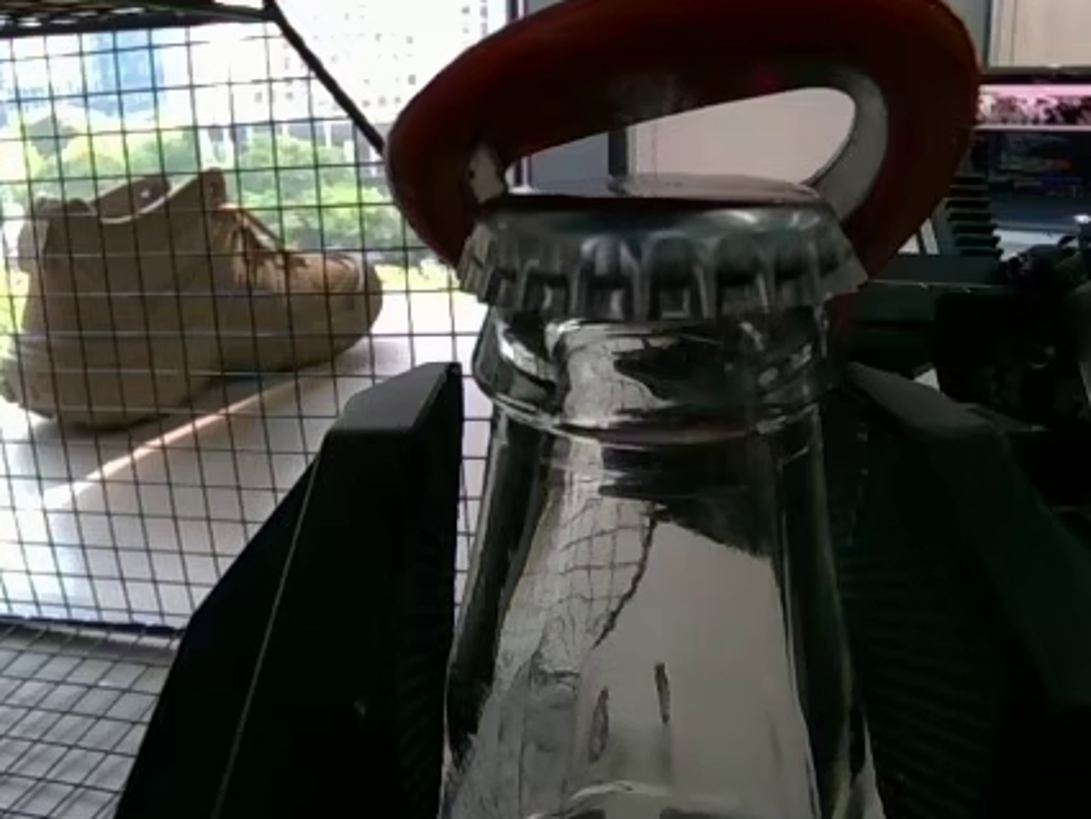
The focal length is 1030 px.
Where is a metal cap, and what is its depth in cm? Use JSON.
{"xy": [645, 250], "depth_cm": 7.5}
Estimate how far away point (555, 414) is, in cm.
8.4
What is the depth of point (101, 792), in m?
0.272
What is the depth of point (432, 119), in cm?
7.6
